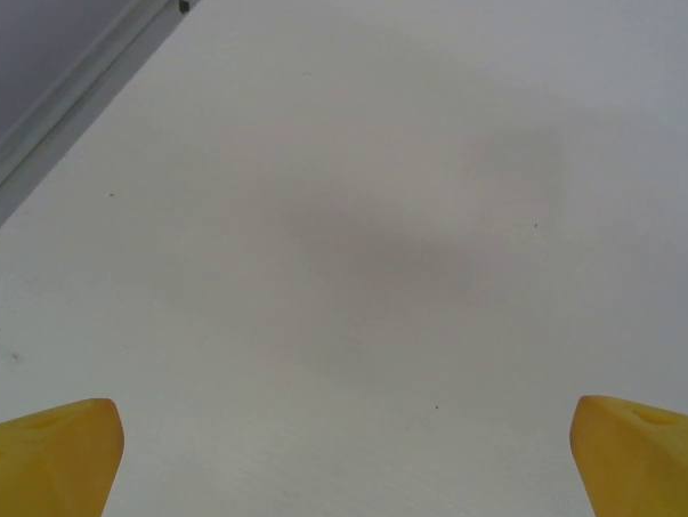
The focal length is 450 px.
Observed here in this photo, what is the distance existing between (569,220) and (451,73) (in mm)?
133

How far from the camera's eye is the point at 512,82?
0.32 meters

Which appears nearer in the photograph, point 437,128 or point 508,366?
point 508,366

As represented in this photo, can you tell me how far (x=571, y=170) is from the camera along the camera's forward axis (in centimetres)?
29.3

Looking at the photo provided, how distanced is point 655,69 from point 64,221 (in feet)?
1.39

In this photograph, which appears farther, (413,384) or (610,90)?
(610,90)

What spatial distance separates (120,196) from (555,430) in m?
0.29

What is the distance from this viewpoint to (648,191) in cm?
28.8

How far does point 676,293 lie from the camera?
26.5 cm

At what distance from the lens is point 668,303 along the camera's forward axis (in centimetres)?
26.3

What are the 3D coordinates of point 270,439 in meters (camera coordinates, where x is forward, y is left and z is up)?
(0.237, 0.039, -0.096)

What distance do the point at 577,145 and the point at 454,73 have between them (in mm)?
99

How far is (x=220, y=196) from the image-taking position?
28.6cm

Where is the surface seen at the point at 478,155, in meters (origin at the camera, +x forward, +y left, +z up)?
(0.297, -0.090, 0.068)

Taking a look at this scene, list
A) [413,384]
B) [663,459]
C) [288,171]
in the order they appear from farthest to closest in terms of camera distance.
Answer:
[288,171], [413,384], [663,459]

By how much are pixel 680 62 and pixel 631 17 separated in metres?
0.05

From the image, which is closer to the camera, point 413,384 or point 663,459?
point 663,459

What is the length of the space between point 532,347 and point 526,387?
0.074 feet

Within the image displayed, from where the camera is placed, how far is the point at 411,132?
0.30 m

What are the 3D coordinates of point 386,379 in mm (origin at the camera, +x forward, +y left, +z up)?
(248, -23, -67)

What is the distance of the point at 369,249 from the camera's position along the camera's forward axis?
274mm

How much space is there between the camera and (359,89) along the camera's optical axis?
0.32 m

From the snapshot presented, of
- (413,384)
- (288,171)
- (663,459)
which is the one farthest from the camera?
(288,171)
